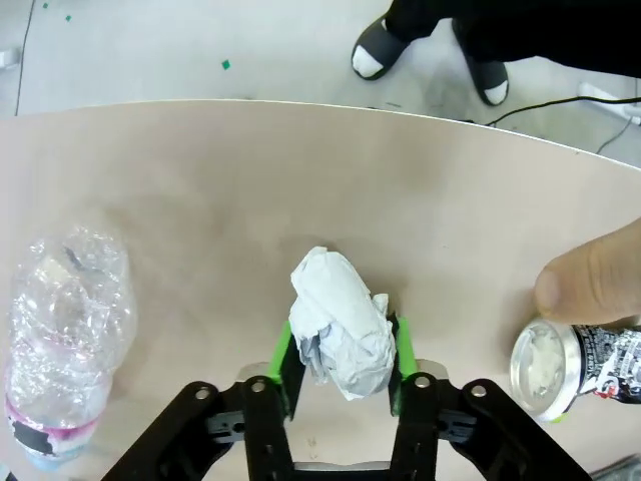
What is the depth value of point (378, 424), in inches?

7.0 in.

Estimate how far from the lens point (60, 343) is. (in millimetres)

105 mm.

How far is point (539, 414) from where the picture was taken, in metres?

0.131 m.

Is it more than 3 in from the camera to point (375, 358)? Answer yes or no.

Yes.

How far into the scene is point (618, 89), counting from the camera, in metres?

0.881 m.

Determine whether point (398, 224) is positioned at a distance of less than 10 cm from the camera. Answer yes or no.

No.

